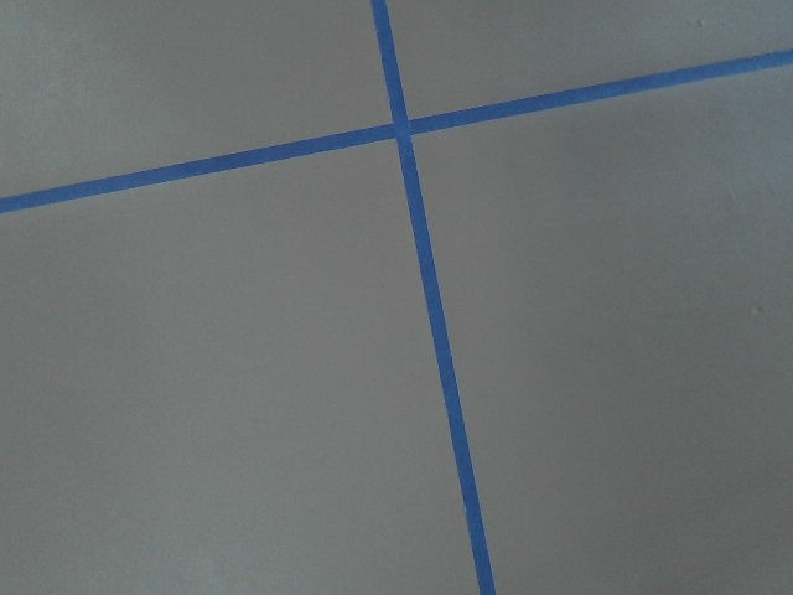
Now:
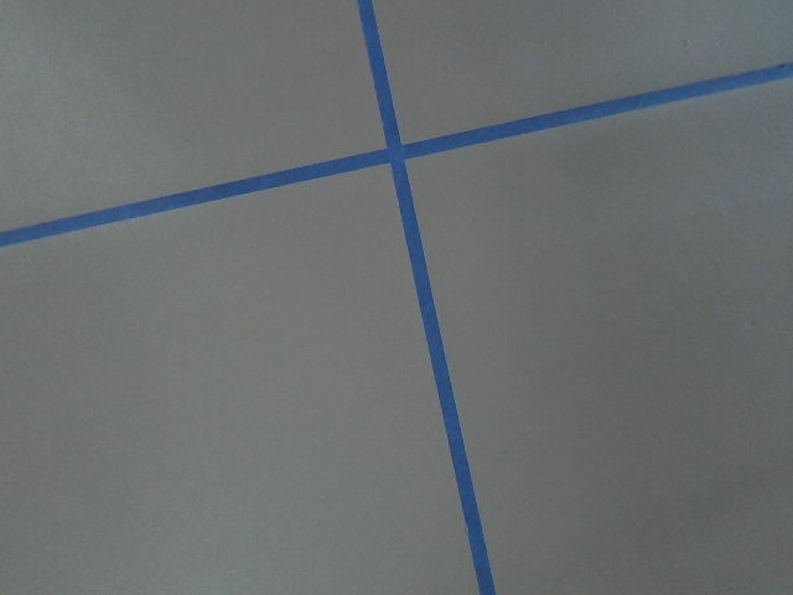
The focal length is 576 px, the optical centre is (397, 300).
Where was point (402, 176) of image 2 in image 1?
[407, 152]
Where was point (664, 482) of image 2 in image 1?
[665, 468]
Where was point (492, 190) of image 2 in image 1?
[499, 168]
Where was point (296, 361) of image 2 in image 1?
[296, 338]
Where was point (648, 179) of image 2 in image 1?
[658, 160]
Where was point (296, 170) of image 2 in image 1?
[300, 143]
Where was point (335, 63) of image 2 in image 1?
[341, 34]
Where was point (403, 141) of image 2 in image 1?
[409, 117]
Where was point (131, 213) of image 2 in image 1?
[130, 183]
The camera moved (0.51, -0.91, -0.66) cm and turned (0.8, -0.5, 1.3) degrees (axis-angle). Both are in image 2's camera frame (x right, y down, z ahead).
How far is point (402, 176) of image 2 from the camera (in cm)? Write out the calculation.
Same point in image 1: (407, 152)
Lens distortion: small
Without the rotation = (407, 152) rotated by (-0.8, 0.5, -1.3) degrees = (409, 160)
Disparity in y = 160 - 176 = -16 px
Pixels from centre = 160 - 300 = -140 px
Depth = (focal length * move down - pixels from centre * move ahead) / disparity = (576 * (-0.91) - (-140) * (-0.66)) / (-16) = (-524.16 - 92.4) / (-16) = -616.56 / (-16) = 38.5 cm
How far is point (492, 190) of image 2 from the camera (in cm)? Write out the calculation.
Same point in image 1: (499, 168)
Lens distortion: small
Without the rotation = (499, 168) rotated by (-0.8, 0.5, -1.3) degrees = (501, 174)
Disparity in y = 174 - 190 = -16 px
Pixels from centre = 174 - 300 = -126 px
Depth = (focal length * move down - pixels from centre * move ahead) / disparity = (576 * (-0.91) - (-126) * (-0.66)) / (-16) = (-524.16 - 83.16) / (-16) = -607.32 / (-16) = 38.0 cm
